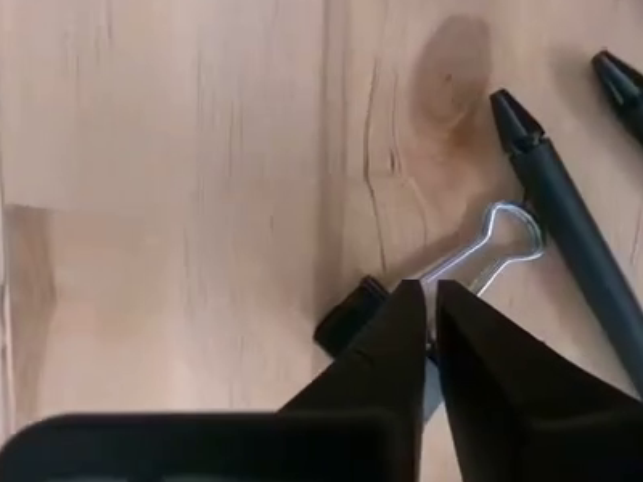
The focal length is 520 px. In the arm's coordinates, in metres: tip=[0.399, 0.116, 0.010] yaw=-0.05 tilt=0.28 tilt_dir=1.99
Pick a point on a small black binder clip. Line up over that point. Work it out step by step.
Small black binder clip: at (343, 314)
Where the gripper would land: (438, 285)
Gap right in the image ≈ -0.023 m
Gap up in the image ≈ -0.008 m
Image right, in the arm's axes = (cos(yaw), sin(yaw)) = (cos(-0.05), sin(-0.05)) = (0.999, -0.050)
Image up, in the arm's axes = (-sin(yaw), cos(yaw)) = (0.050, 0.999)
Move = gap right * image right + gap up * image up = -0.023 * (0.999, -0.050) + (-0.008) * (0.050, 0.999) = (-0.023, -0.007) m
Target = tip + move = (0.399, 0.116) + (-0.023, -0.007) = (0.376, 0.109) m
Length of the move = sqrt((-0.023)^2 + (-0.007)^2) = 0.024 m
Lined up already (within 0.02 m)? 0.024 >= 0.02, so no
